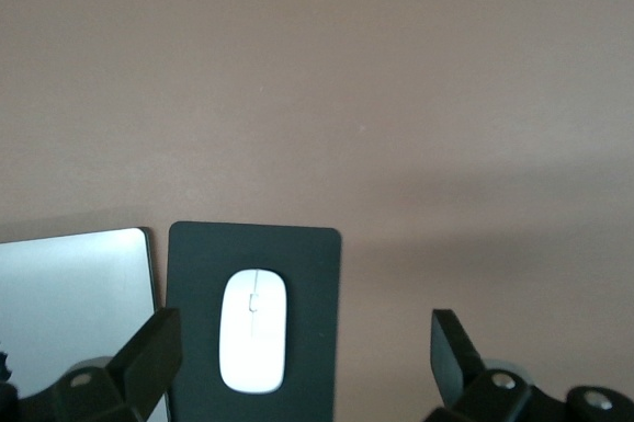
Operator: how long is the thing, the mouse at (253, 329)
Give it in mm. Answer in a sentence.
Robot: The span of the mouse at (253, 329) along its longest direction is 113mm.
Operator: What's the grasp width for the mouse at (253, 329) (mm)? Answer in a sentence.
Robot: The mouse at (253, 329) is approximately 60mm in width.
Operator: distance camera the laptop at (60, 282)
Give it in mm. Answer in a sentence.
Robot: The photo places the laptop at (60, 282) at a depth of 387mm.
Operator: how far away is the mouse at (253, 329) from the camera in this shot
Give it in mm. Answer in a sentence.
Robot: In camera coordinates, the mouse at (253, 329) has a depth of 385mm.
